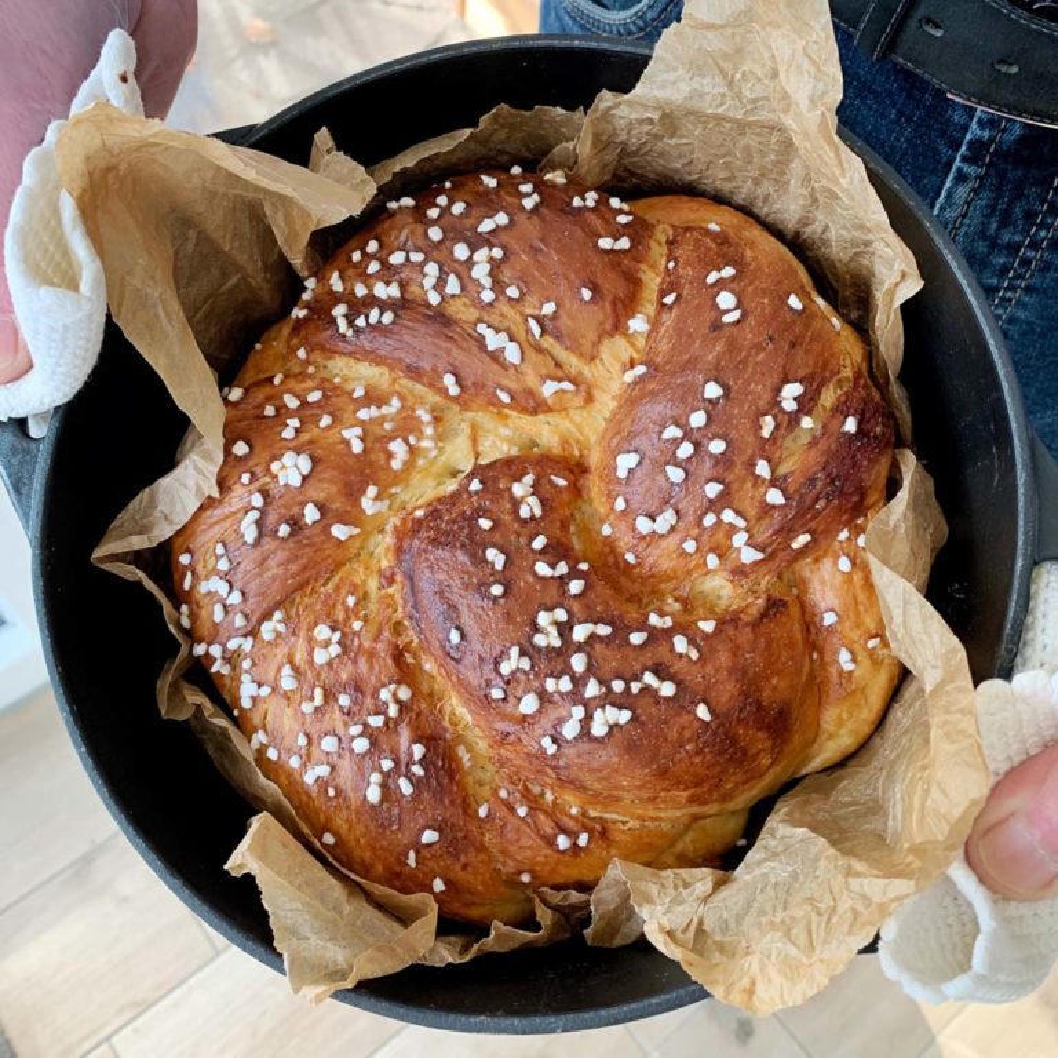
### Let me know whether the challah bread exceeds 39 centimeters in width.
no

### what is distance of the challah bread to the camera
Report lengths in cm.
49.4 centimeters

